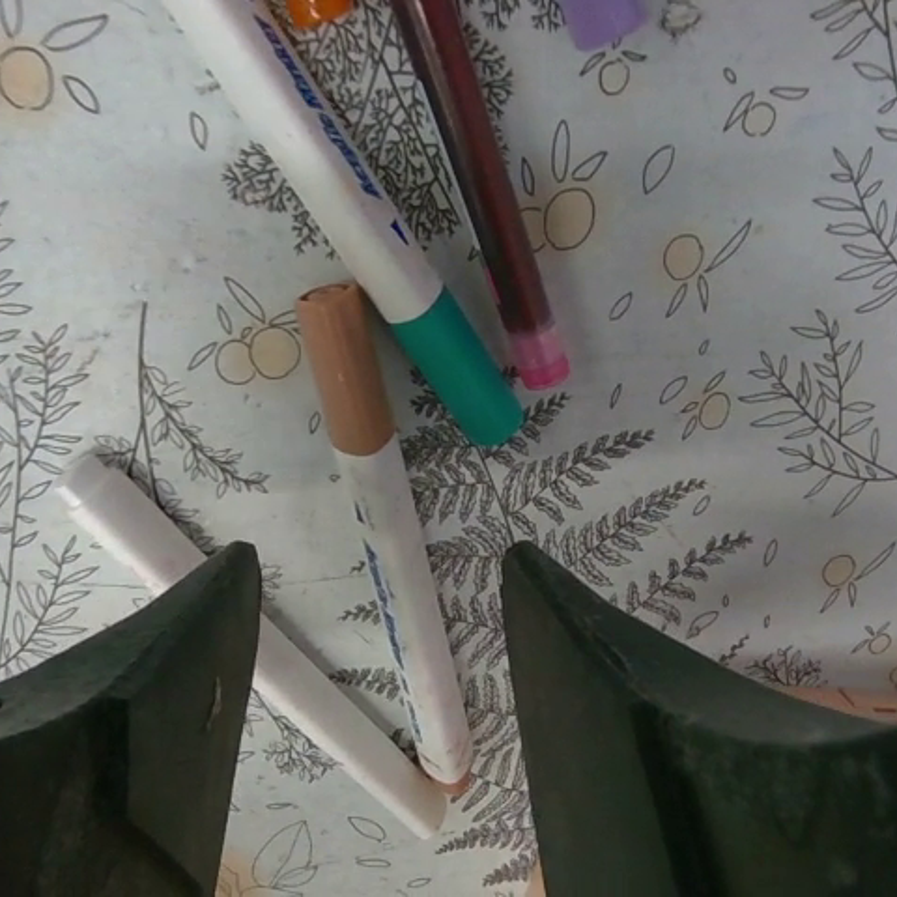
(1) To grasp the white marker at (333, 326), what opening width is needed, in inches?
Solution: 0.5 inches.
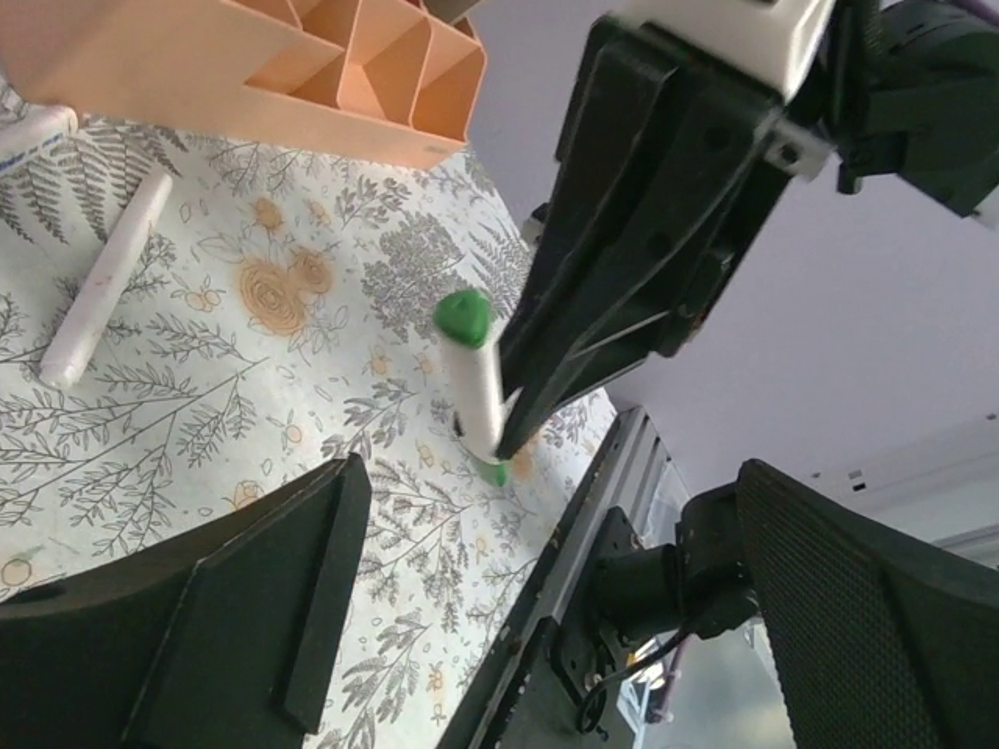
(2) To grasp the green cap at (464, 308), what opening width is needed, in inches?
Solution: 0.5 inches.
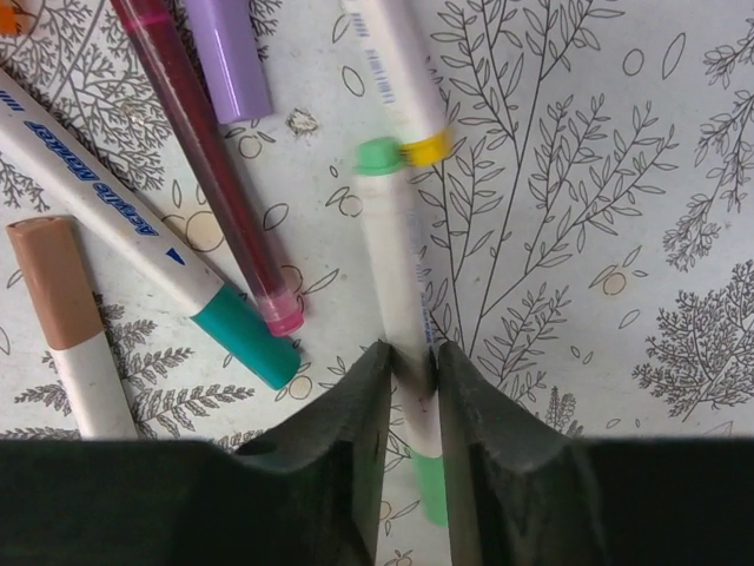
(3) To grasp the teal-capped marker at (384, 191), what opening width is needed, in inches?
Solution: 0.5 inches.
